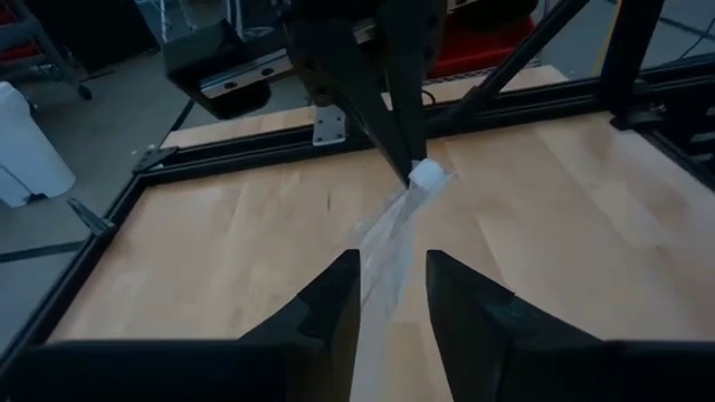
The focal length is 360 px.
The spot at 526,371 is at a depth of 5 cm.
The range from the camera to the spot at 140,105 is 301 cm.
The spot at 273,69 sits 18 cm from the camera.
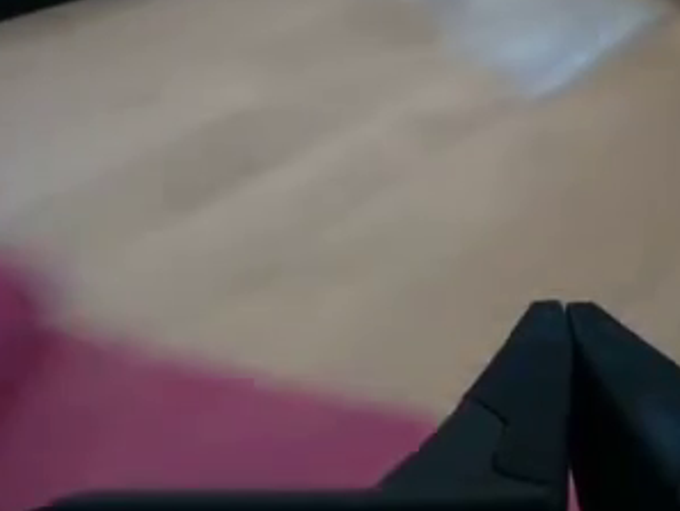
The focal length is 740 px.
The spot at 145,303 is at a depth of 31 cm.
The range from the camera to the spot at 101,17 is 44 cm.
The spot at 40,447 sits 27 cm from the camera.
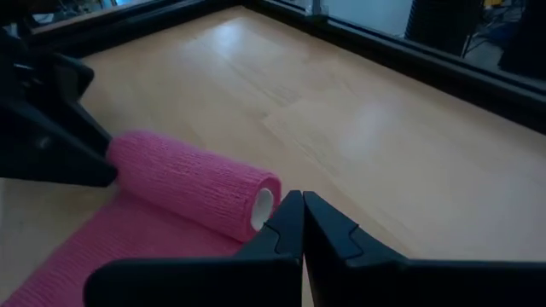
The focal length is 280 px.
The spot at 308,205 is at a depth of 9 cm.
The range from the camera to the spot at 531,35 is 137 cm.
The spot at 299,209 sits 9 cm from the camera.
